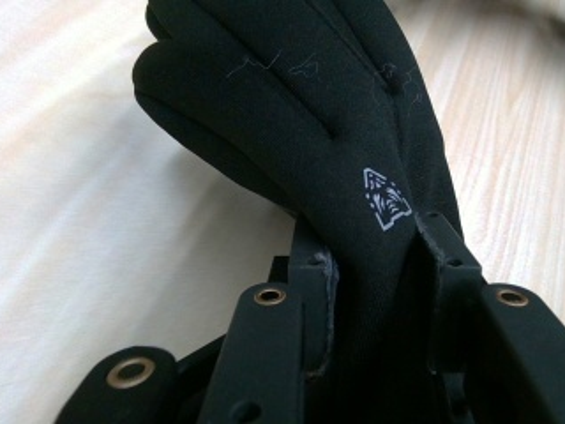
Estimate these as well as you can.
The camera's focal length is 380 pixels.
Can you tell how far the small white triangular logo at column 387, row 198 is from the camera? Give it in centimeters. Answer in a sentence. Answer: The small white triangular logo at column 387, row 198 has a depth from the camera of 8.8 centimeters.
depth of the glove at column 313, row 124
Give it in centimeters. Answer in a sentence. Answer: The camera is separated from the glove at column 313, row 124 by 8.9 centimeters.
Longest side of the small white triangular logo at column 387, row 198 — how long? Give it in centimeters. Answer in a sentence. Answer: At full length, the small white triangular logo at column 387, row 198 measures close to 1.4 centimeters.
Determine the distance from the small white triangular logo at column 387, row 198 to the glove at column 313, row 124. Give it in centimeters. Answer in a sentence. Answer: As the crow flies, the small white triangular logo at column 387, row 198 to the glove at column 313, row 124 is 2.4 centimeters.
